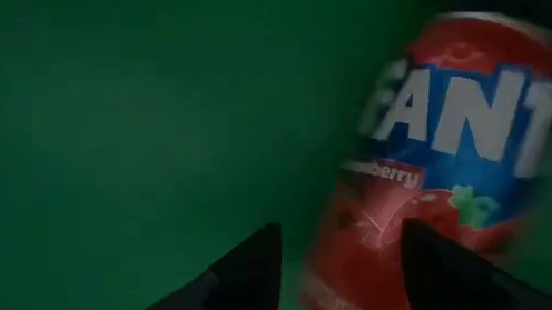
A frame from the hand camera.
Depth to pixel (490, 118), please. 11.0 centimeters.
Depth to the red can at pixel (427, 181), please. 11.1 centimeters.
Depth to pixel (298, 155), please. 16.5 centimeters.
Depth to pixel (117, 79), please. 16.5 centimeters.
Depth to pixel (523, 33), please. 11.1 centimeters.
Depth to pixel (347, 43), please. 16.3 centimeters.
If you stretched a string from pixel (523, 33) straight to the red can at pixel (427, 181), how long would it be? 5.7 centimeters.
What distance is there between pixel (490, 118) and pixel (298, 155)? 8.1 centimeters.
